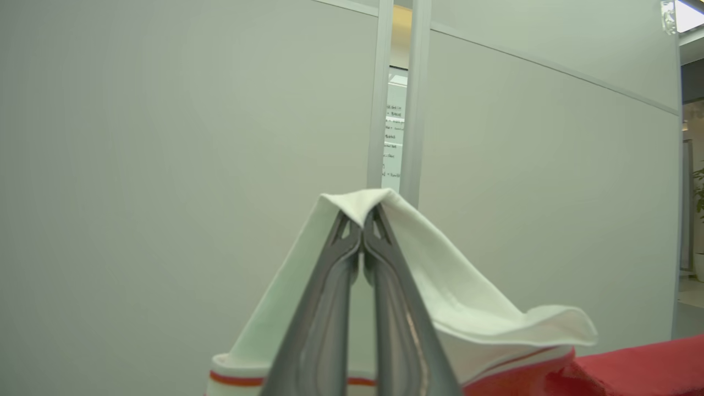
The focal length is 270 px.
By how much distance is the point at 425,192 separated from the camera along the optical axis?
581mm

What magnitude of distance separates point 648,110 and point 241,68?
1.255 m

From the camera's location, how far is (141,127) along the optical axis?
41.2 centimetres

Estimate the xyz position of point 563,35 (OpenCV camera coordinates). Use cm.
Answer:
(61.7, -44.7, 75.4)

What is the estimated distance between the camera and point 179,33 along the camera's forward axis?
432mm

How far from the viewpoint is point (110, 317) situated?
0.390m

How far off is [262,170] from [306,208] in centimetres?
10.3

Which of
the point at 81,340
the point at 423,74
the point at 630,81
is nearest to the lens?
the point at 81,340

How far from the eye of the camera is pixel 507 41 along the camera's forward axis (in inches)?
27.27

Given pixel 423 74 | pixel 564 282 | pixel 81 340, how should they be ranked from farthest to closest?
pixel 564 282, pixel 423 74, pixel 81 340

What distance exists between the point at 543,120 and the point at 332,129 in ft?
1.940

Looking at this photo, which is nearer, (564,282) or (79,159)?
(79,159)

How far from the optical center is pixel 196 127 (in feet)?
1.438

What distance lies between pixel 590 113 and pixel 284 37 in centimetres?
87.9

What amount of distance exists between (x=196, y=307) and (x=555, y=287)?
829 mm

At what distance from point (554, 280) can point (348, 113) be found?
0.678 m

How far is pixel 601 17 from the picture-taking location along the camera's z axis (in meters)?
0.809

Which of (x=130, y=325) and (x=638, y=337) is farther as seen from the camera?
(x=638, y=337)

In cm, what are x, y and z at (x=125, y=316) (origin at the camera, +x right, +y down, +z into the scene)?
(-35.4, 20.1, 39.6)

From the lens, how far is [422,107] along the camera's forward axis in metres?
0.561

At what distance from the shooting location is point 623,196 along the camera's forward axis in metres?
0.779

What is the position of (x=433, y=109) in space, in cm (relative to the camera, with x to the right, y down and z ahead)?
(18.5, -18.0, 60.9)
